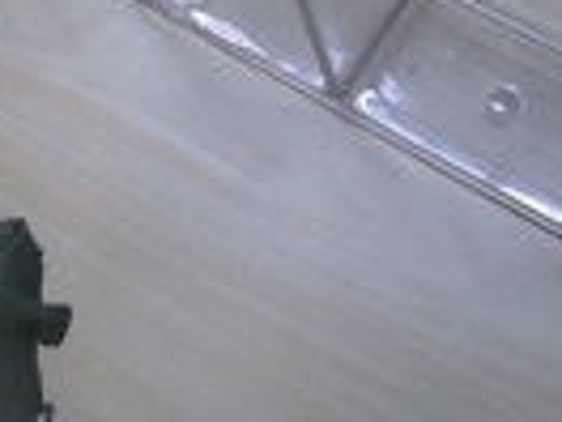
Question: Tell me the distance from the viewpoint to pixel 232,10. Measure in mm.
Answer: 277 millimeters from the camera.

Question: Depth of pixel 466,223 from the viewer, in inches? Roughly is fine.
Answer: Roughly 10 inches.

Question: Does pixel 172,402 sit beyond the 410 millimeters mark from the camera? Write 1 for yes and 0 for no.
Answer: 0

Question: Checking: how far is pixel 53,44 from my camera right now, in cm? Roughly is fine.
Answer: It's about 29 centimeters away.

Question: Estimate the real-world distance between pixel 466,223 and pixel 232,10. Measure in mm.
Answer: Around 94 millimeters, point to point.

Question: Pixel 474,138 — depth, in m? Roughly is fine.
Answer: 0.25 meters or so.

